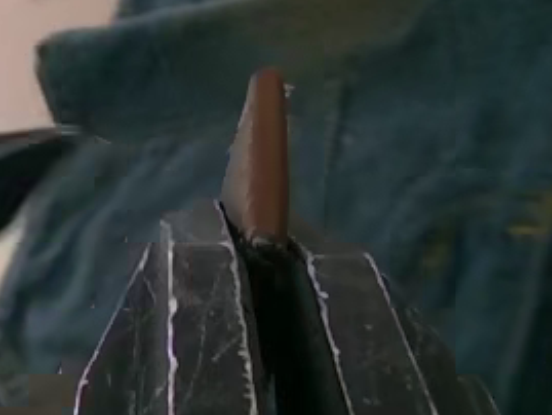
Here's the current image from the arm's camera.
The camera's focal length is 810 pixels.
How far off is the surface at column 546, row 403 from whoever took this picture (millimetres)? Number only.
196
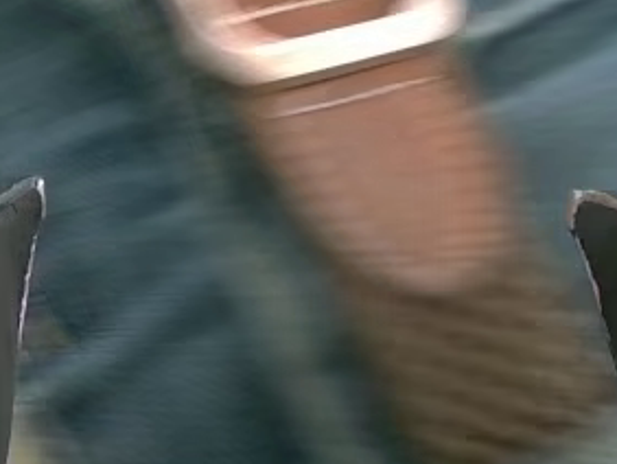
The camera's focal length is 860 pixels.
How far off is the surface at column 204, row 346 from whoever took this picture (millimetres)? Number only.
117
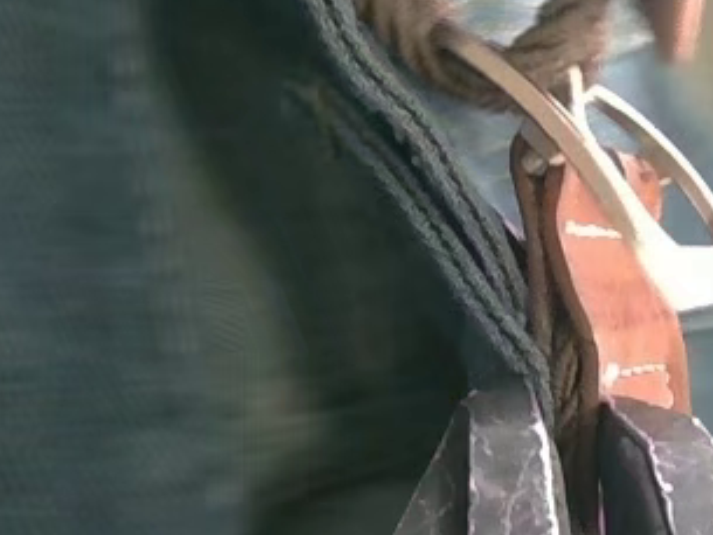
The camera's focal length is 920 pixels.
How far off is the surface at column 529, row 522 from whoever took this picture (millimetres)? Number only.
68
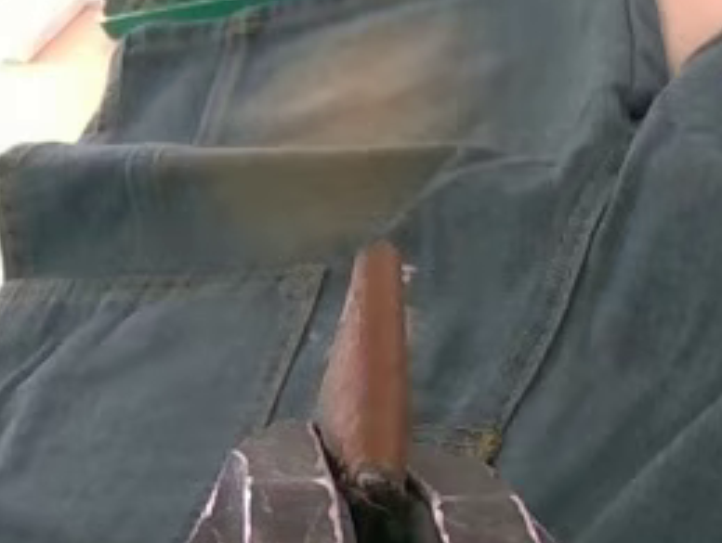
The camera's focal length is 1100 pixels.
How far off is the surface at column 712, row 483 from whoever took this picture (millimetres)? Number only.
277
